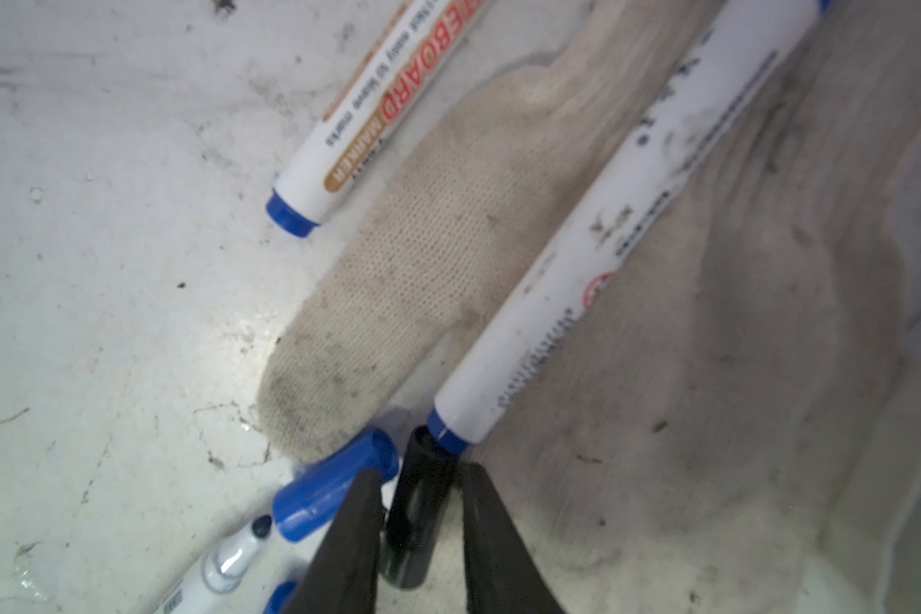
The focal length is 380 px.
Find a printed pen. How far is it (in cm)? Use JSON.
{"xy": [397, 86], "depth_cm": 7.9}
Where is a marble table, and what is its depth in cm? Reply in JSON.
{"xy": [55, 234], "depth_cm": 10.6}
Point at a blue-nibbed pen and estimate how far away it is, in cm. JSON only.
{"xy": [232, 558], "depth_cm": 10.7}
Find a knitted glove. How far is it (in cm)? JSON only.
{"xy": [468, 245], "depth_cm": 8.8}
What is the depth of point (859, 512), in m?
0.085
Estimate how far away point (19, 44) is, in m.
0.098
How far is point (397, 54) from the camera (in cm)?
7.8
